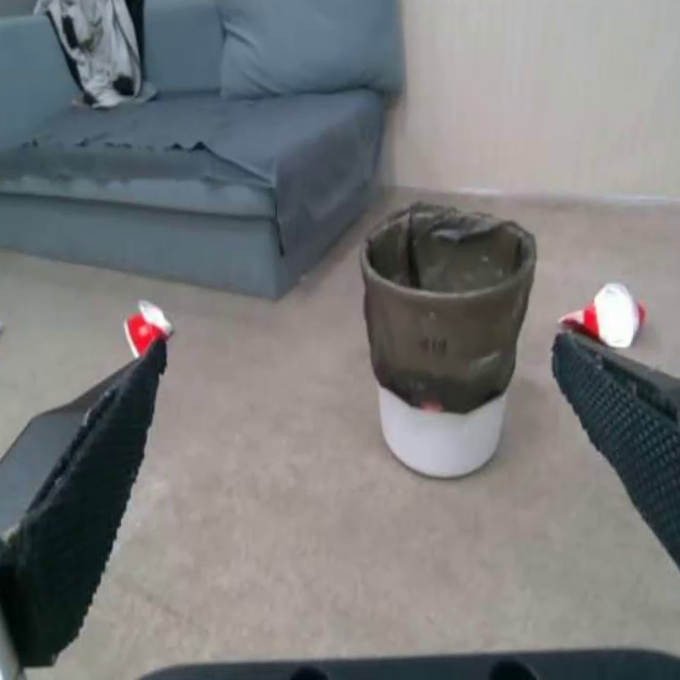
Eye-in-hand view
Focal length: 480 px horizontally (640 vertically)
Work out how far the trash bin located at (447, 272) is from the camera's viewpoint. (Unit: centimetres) 83.1
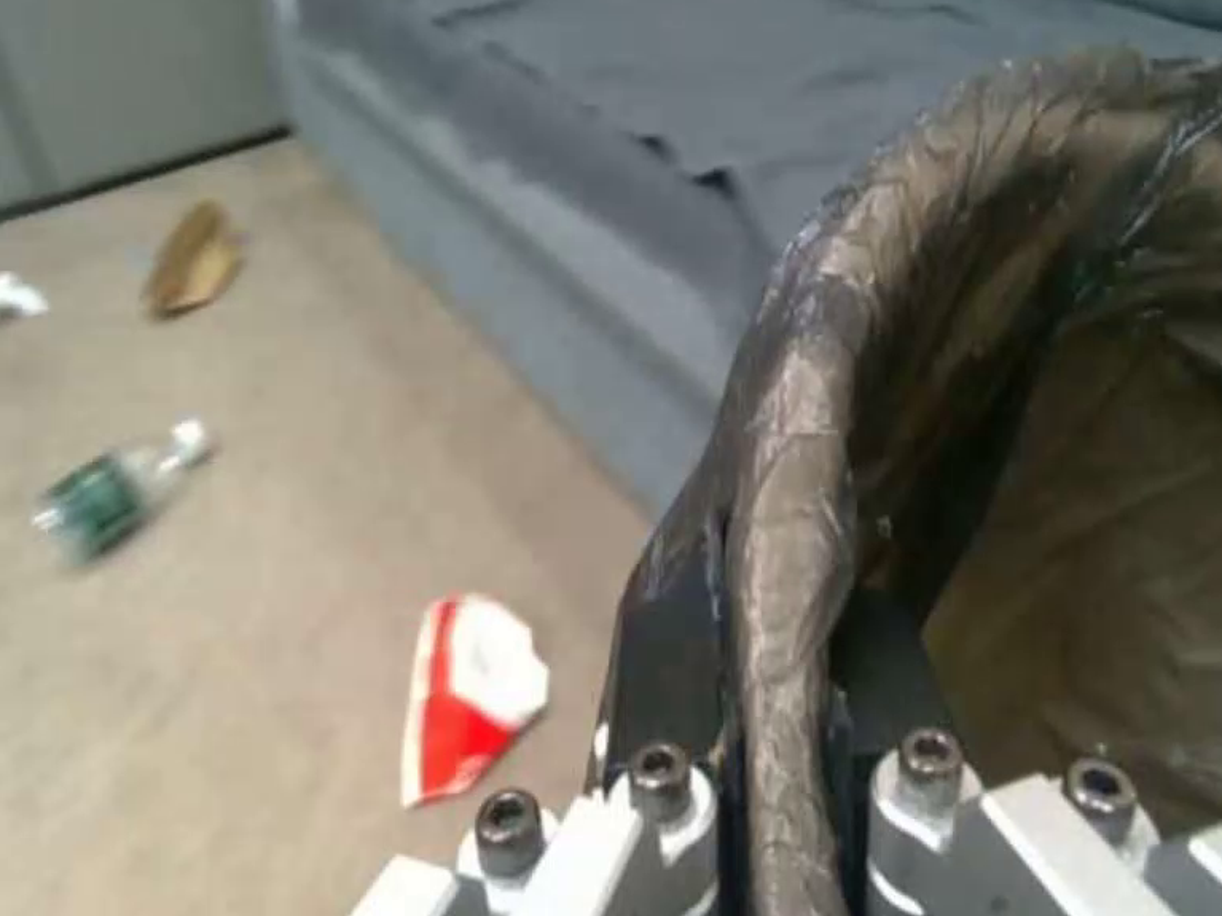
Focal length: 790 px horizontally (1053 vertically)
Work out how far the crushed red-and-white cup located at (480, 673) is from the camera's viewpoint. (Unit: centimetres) 63.1
